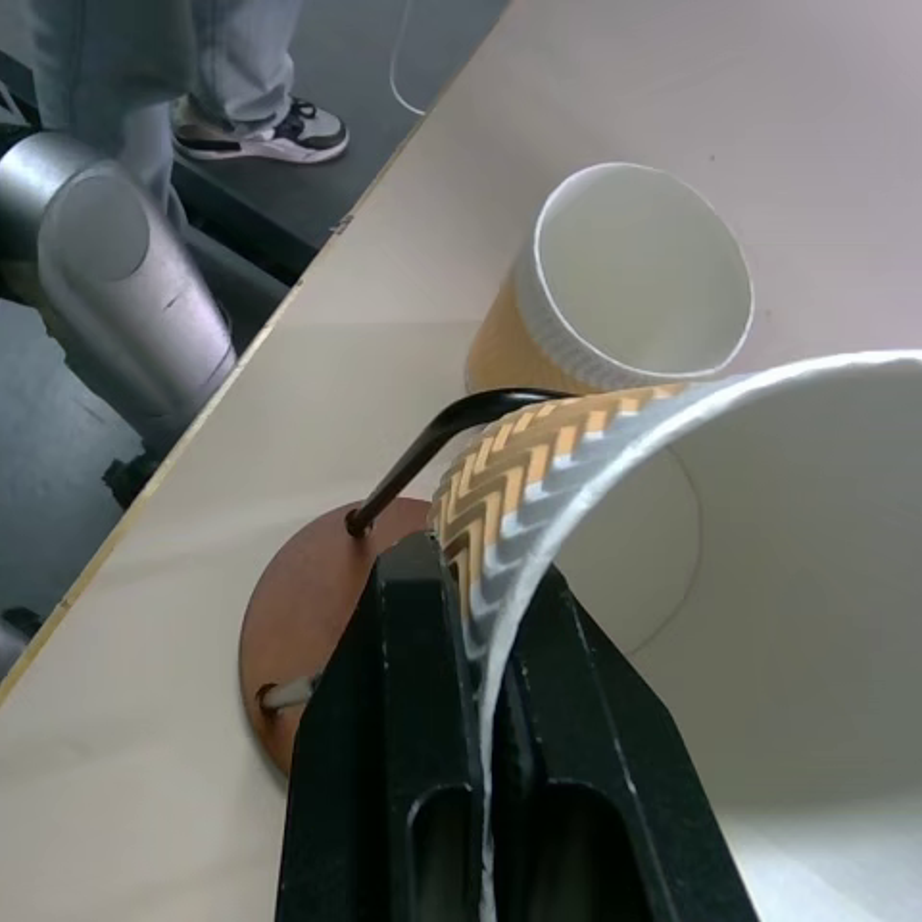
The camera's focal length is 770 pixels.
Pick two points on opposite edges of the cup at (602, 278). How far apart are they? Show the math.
Physical size: about 7.4 cm
Endpoints: (506, 278), (748, 278)
Size in pixels = 748 - 506 = 242 px
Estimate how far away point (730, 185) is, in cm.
36.5
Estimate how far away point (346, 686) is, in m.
0.07
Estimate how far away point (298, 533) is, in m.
0.26
